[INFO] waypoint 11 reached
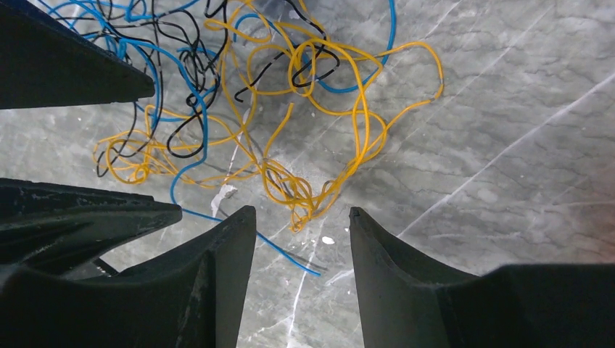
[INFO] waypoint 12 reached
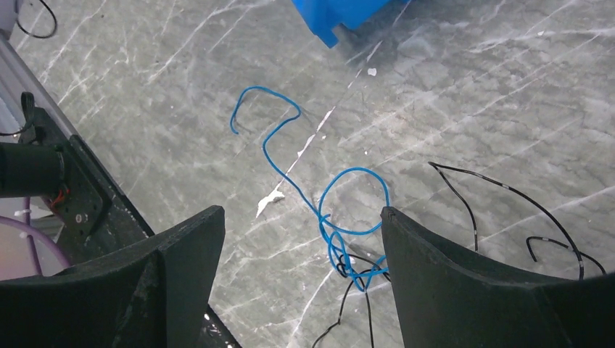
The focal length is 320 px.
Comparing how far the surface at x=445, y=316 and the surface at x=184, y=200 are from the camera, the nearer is the surface at x=445, y=316.
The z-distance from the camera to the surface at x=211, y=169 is 0.299m.
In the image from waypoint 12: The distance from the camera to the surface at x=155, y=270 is 0.084m.
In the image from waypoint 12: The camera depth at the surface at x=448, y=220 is 0.211m.
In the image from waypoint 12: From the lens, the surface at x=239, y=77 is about 0.287m away.
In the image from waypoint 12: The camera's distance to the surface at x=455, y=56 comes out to 0.211m.
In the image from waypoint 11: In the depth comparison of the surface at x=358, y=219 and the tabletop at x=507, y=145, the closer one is the surface at x=358, y=219.
